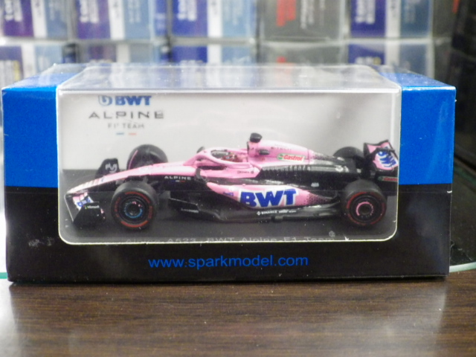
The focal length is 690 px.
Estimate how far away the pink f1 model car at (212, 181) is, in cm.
18.1
